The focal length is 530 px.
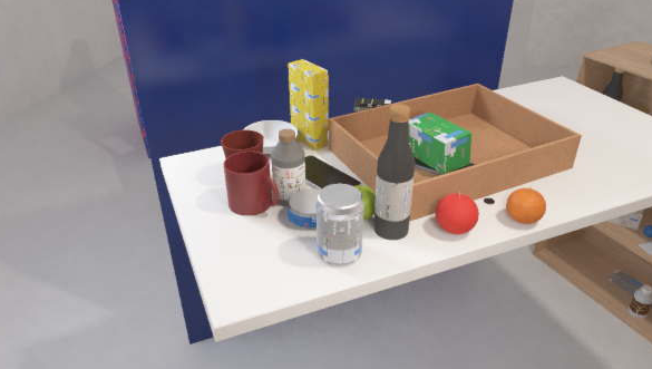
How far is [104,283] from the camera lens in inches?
81.49

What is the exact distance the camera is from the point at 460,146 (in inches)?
41.16

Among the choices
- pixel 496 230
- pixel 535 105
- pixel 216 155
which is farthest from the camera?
pixel 535 105

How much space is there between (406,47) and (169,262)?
1.292m

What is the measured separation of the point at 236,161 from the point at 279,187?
9.6 cm

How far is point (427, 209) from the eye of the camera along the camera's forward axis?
0.959 metres

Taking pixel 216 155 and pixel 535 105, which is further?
pixel 535 105

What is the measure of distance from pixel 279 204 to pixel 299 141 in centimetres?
25.1

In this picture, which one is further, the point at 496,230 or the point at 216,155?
the point at 216,155

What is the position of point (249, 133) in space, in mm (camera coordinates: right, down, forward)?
(-155, -103, 1062)

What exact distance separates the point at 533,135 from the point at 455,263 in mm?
429

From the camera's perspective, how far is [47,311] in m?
1.946

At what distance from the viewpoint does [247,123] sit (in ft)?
4.859

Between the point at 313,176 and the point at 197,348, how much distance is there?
3.364 ft

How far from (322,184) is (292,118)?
22.6cm

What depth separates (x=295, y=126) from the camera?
1.197 m

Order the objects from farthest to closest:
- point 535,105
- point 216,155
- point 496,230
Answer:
point 535,105 → point 216,155 → point 496,230

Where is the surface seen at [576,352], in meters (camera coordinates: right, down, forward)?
(0.822, 0.552, 1.803)

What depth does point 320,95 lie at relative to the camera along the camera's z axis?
1110 mm

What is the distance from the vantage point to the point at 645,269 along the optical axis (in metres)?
2.076

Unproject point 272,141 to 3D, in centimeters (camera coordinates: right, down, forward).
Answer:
(-12.2, -9.9, 120.3)

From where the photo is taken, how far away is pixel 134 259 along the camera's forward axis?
7.192 ft
